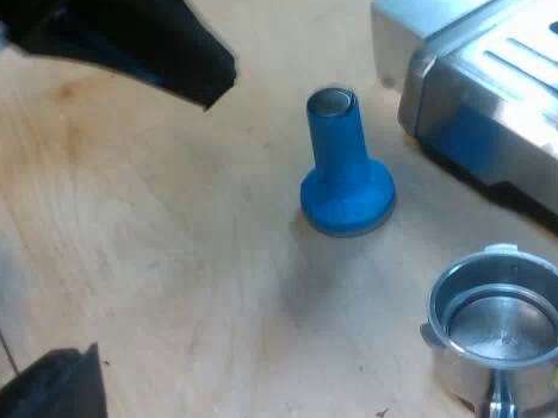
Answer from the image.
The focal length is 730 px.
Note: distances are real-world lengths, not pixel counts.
Input: How far from the point at <352, 145> is the point at <435, 151>?
Output: 76mm.
Input: What's the camera depth reading for the point at <91, 60>?
Output: 257mm.
Input: Please estimate how far the point at <91, 60> lies from the point at <28, 198>.
Output: 213mm.
Input: Looking at this photo, is the point at <28, 198> or the point at <352, 145> farther from where the picture was taken?
Output: The point at <28, 198>.
